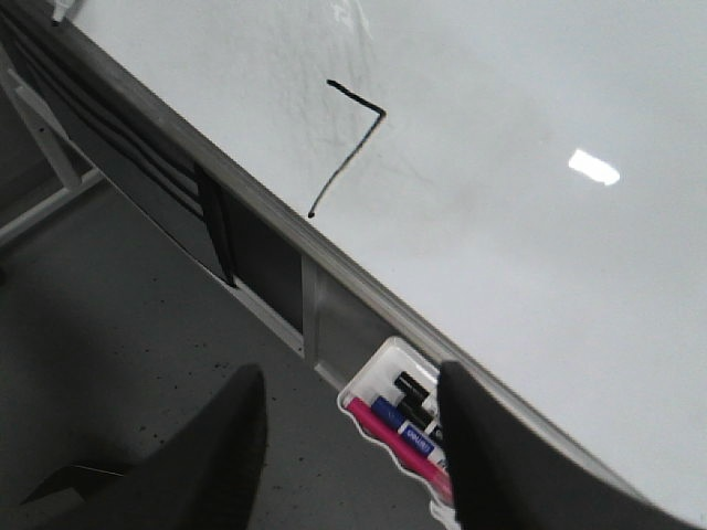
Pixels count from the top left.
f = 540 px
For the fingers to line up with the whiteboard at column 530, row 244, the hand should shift ten centimetres right.
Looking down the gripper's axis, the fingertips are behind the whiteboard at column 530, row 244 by eighteen centimetres.
